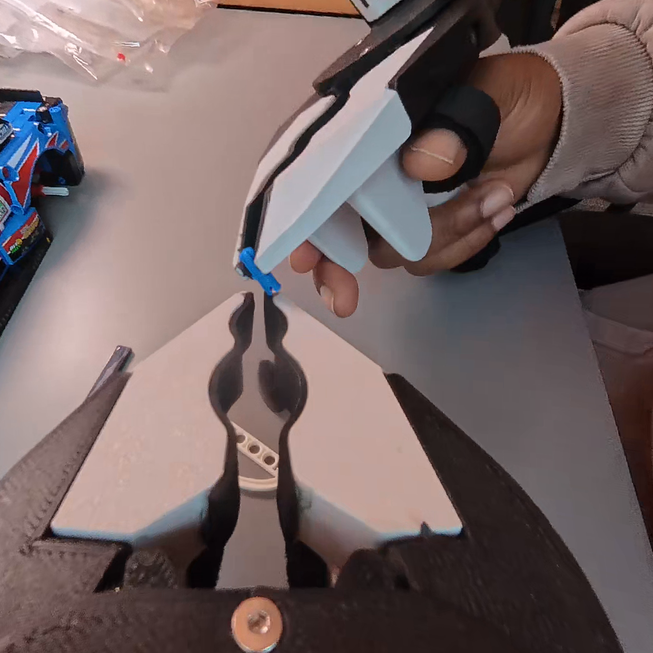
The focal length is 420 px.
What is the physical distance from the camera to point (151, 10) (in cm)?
37.7

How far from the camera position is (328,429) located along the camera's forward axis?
3.25 inches

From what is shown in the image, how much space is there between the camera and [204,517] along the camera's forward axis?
0.066 meters

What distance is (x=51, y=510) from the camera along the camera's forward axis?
2.35 inches

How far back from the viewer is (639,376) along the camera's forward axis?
241 millimetres

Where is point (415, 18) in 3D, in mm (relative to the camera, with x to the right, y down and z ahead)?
(29, -110, 161)

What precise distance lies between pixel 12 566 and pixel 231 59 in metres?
0.481

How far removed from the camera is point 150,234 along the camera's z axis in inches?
10.12

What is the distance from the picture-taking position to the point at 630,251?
15.40 inches

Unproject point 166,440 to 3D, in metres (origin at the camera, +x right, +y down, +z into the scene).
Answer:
(-0.030, 0.021, 0.075)

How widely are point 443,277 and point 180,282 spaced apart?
0.504 ft

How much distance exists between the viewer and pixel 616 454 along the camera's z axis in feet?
0.675

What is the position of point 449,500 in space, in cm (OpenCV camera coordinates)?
(1.9, 2.8, 7.3)

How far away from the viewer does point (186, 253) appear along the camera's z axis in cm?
25.1
